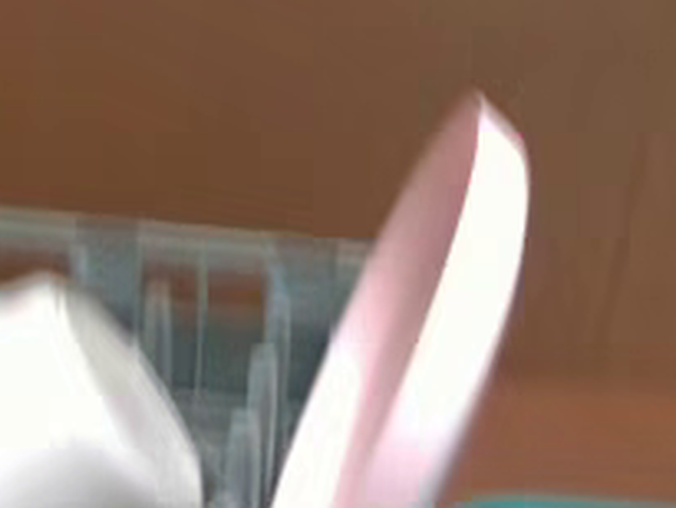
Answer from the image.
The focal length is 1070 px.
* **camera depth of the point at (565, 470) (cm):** 54
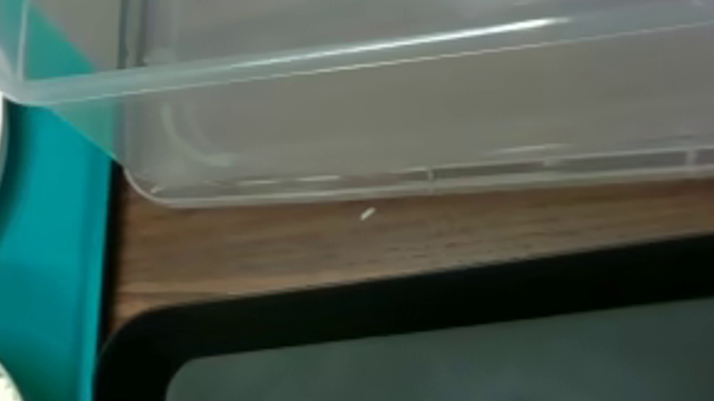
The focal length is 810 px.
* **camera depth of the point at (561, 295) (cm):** 27
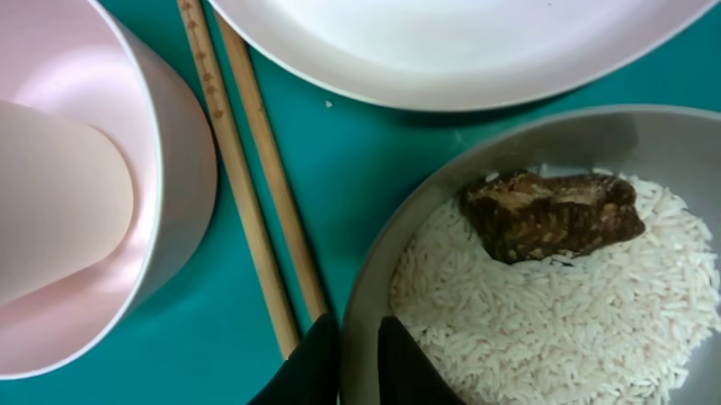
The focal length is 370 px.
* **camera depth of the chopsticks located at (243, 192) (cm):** 14
